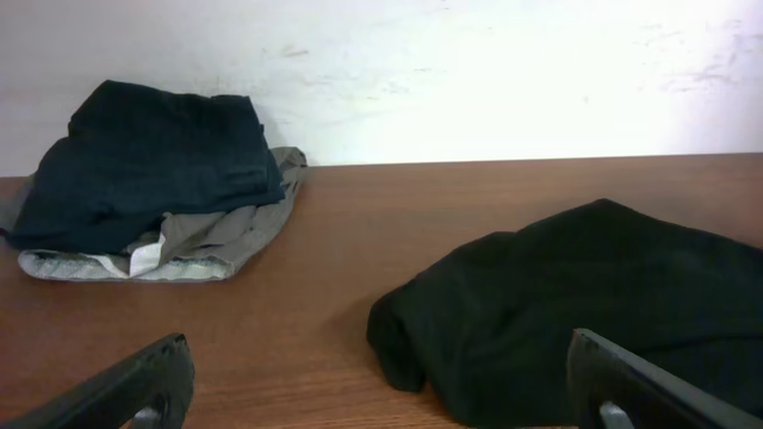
> left or right of the gripper, the black garment at (605, 269)? Format: JSON
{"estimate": "right"}
> Give the along-axis distance from the fingertip plane to the black garment at (605, 269). In cm, please. Format: JSON
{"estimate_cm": 23.3}
